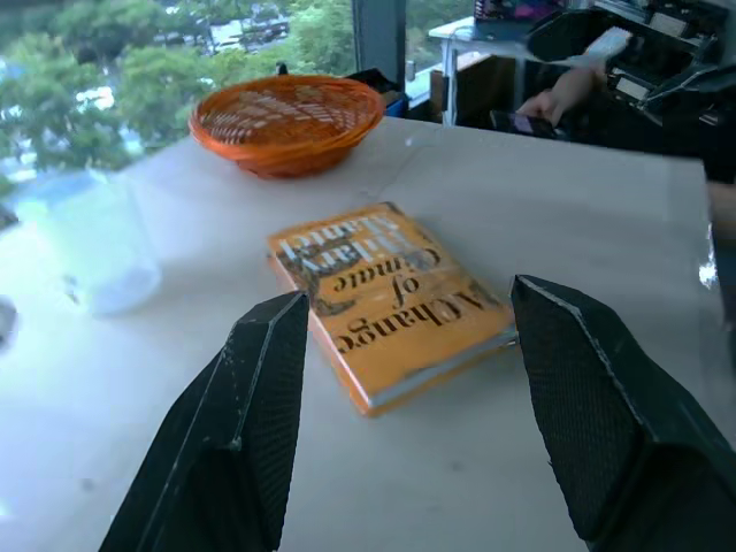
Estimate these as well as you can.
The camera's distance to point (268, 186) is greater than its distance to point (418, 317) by 8.8 in.
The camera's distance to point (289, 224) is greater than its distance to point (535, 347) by 16.5 in.
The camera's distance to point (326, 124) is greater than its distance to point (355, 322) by 12.3 in.
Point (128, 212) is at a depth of 15.6 in.
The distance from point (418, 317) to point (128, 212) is 10.6 in.
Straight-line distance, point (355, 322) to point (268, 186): 11.7 in.
